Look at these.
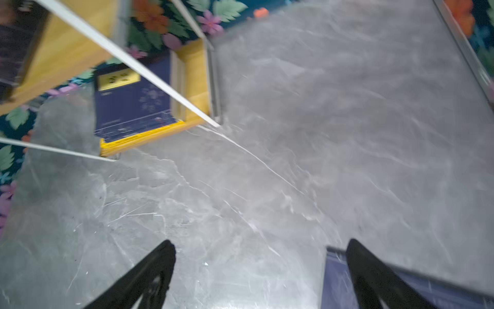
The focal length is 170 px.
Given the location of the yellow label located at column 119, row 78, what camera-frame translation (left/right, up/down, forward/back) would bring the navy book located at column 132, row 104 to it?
39 millimeters to the left, 54 millimeters up, 14 millimeters forward

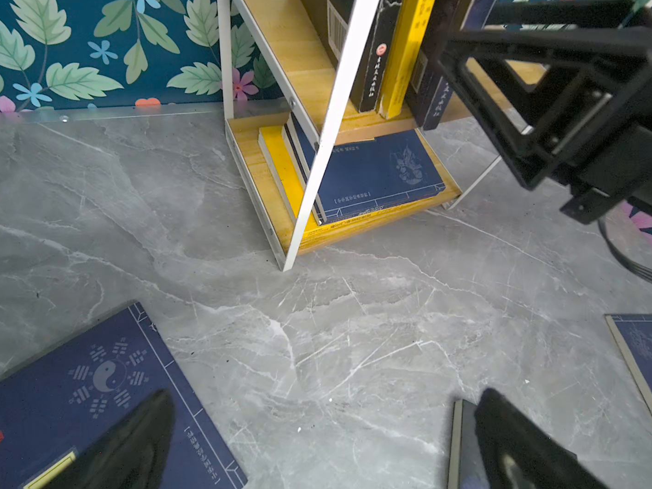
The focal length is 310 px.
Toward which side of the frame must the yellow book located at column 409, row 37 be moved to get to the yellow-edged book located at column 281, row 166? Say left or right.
left

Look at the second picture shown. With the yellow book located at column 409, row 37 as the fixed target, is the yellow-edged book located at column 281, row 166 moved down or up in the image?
up

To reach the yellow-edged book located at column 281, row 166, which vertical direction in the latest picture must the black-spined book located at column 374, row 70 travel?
down

